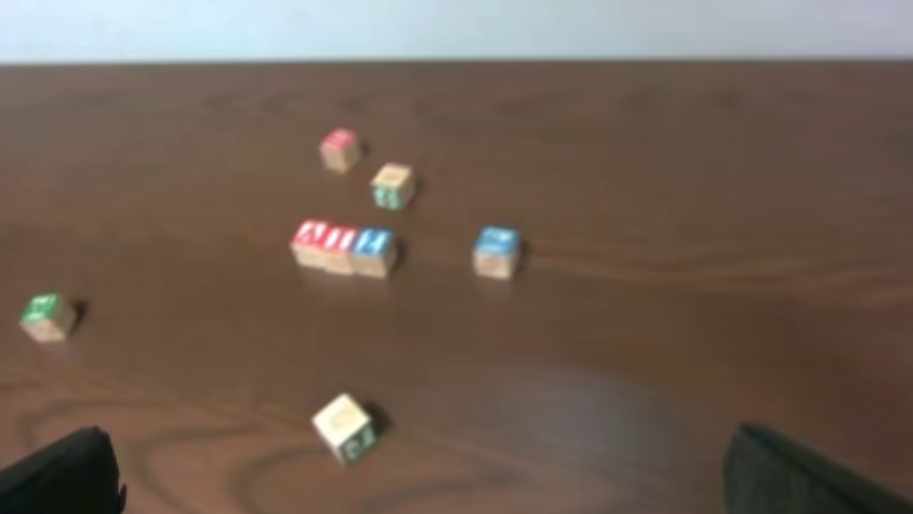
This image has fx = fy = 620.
**Given the gripper's current pointing direction, how far ahead of the fingertips is the block at pixel (x=342, y=421) (centimeters)?**
27.1 cm.

**The block at pixel (x=342, y=421), relative to the gripper: left side or right side?**
I'd say left.

